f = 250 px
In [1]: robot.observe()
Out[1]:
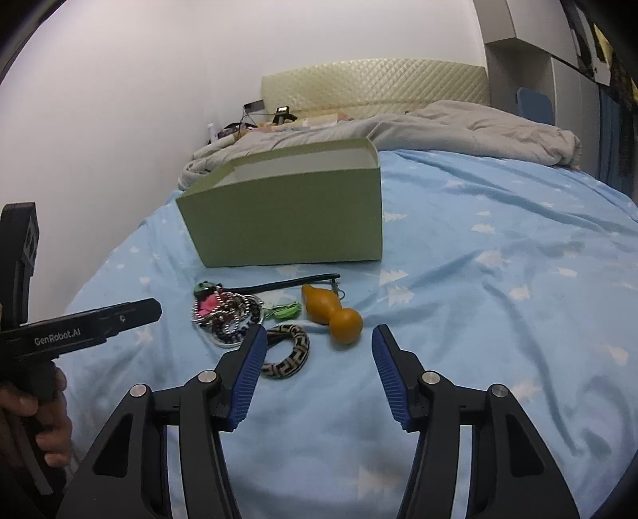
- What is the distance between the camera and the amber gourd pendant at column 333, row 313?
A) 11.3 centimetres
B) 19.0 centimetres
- B
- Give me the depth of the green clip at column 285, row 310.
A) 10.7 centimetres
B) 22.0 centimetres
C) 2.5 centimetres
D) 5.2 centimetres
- B
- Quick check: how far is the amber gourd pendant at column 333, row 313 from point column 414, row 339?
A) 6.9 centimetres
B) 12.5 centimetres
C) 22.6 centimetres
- A
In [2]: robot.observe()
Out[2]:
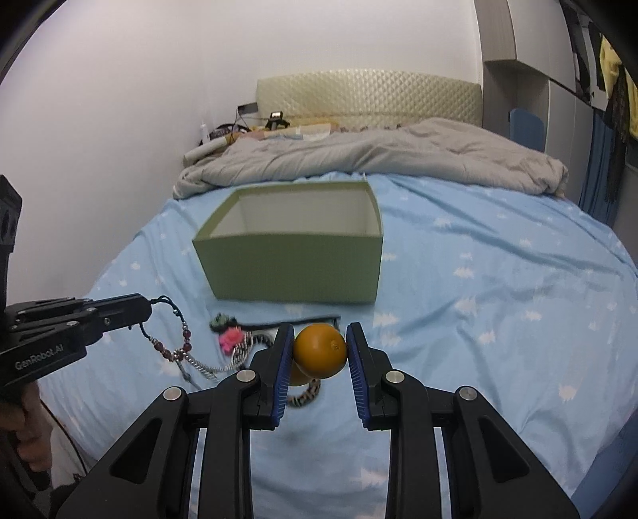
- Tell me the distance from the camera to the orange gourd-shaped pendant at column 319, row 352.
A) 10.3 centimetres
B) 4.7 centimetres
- A
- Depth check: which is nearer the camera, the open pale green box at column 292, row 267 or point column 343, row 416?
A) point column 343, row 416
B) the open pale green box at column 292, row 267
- A
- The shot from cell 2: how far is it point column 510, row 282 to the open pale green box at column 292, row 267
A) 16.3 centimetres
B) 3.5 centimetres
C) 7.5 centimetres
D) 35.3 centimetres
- D
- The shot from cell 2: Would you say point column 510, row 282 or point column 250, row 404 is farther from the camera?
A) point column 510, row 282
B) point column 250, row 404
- A
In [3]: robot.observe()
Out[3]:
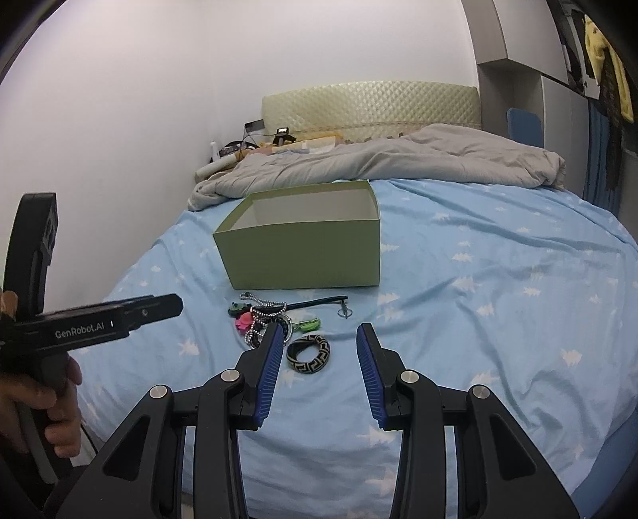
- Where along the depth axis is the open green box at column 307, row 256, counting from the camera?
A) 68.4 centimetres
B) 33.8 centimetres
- B
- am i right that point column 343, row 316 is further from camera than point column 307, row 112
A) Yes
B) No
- B
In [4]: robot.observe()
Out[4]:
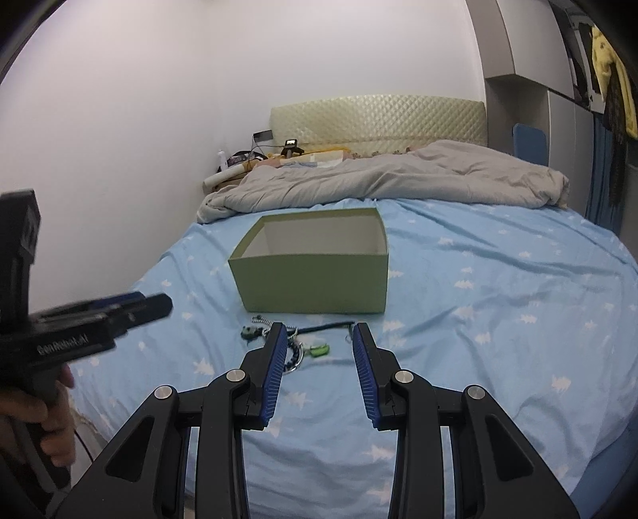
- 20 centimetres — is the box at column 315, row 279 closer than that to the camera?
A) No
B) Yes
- A
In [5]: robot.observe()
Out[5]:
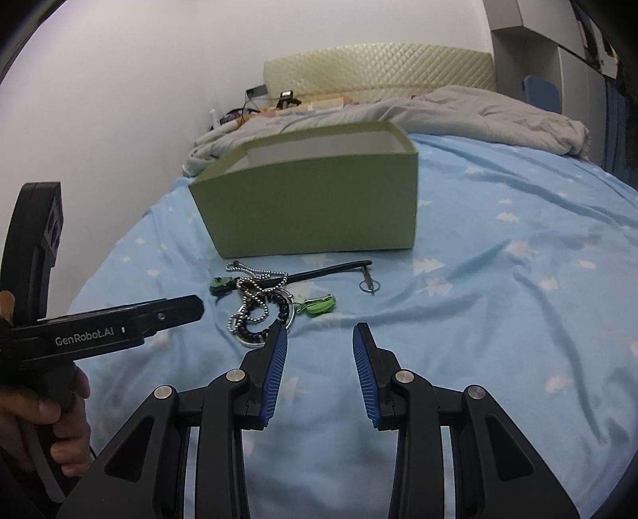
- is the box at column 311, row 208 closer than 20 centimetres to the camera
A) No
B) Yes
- A
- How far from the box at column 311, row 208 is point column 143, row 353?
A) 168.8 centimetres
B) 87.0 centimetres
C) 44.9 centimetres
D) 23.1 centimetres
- D
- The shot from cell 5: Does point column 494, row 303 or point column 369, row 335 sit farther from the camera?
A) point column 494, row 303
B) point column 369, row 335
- A
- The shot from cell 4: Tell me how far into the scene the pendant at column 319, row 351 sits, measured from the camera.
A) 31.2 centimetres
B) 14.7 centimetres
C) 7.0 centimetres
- A
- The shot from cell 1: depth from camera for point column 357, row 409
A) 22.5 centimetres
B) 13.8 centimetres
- B
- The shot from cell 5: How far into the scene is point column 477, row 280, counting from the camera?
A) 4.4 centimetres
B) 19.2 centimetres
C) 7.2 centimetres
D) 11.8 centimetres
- B
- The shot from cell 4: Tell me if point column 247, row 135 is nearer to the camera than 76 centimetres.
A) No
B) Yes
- A
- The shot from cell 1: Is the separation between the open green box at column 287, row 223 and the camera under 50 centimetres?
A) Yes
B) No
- A
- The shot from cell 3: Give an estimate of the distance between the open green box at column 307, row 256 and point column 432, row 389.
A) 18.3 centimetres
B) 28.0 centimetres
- B
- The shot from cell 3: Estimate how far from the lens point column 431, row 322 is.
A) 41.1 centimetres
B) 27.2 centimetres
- B
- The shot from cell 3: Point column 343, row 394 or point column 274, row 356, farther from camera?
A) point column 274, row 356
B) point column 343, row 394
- B
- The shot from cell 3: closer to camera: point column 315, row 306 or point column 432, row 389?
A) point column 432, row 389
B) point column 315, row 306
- A
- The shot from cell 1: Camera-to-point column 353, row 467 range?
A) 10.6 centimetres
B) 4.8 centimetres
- A
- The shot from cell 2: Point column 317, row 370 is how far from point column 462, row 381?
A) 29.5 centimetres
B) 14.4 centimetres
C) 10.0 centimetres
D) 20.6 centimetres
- D
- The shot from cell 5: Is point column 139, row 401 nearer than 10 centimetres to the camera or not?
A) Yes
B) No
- B
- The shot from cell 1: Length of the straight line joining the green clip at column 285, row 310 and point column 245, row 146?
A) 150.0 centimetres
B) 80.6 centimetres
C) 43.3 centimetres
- B
